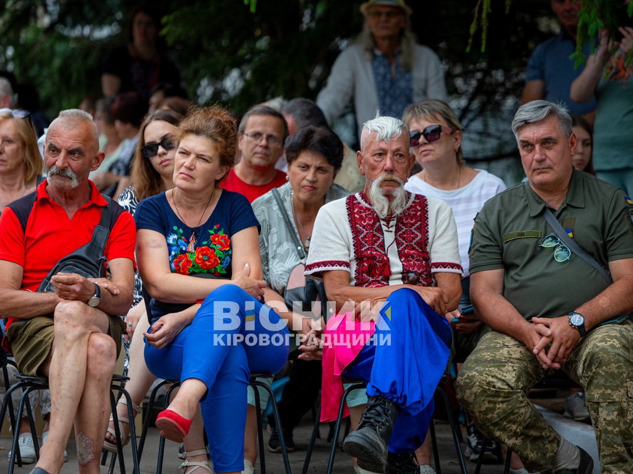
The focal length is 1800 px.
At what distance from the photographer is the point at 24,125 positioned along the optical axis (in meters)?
10.7

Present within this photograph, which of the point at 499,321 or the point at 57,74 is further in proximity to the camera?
the point at 57,74

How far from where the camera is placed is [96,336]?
24.8 ft

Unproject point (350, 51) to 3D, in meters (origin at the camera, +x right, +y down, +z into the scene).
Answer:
(0.25, -1.39, 13.43)

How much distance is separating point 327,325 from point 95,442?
1.49 m

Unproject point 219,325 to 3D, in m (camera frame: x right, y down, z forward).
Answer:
(-0.41, 0.38, 7.65)

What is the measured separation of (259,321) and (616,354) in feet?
5.19

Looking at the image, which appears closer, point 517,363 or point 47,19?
point 517,363

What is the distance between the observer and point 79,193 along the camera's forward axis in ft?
27.8

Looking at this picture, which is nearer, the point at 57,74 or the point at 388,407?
the point at 388,407

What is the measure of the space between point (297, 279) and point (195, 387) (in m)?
2.44

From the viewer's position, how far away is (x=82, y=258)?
8.05 m

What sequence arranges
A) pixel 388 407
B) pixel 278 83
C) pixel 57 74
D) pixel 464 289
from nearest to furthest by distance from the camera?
pixel 388 407, pixel 464 289, pixel 278 83, pixel 57 74

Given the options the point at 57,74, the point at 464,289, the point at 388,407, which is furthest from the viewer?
the point at 57,74

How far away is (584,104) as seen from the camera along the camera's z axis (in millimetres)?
13383

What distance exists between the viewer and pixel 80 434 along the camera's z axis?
7.44m

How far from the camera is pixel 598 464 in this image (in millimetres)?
8949

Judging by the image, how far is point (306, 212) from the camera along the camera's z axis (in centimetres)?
1027

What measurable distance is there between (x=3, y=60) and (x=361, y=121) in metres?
5.66

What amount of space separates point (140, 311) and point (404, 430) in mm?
2369

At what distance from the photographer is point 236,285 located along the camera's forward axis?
7.90 meters

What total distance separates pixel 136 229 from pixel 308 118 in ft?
12.3

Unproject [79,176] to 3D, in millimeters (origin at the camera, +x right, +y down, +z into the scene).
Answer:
(-1102, -283, 8351)
